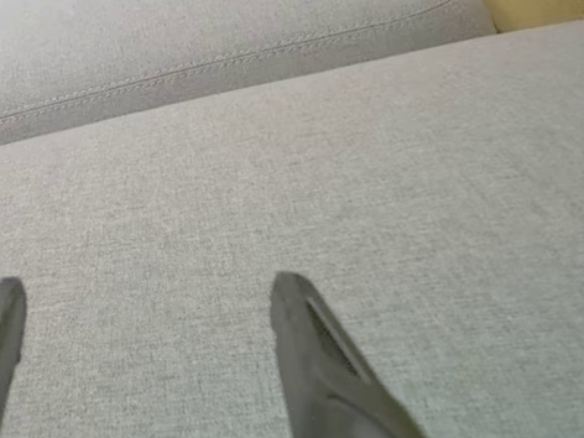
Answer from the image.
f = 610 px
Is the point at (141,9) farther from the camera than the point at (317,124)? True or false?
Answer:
true
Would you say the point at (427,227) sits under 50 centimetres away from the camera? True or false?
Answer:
true
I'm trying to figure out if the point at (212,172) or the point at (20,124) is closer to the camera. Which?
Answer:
the point at (212,172)
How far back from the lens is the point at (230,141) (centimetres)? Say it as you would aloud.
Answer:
thirty-one centimetres
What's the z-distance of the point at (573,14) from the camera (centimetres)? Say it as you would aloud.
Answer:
fifty-four centimetres
